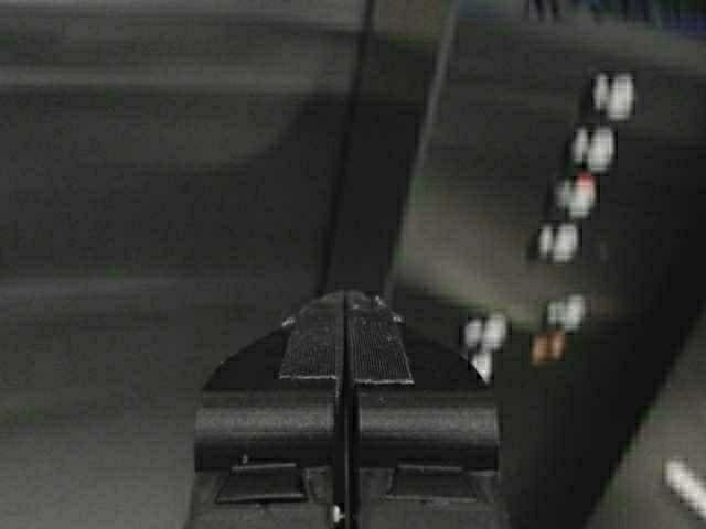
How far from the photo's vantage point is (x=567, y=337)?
0.65m
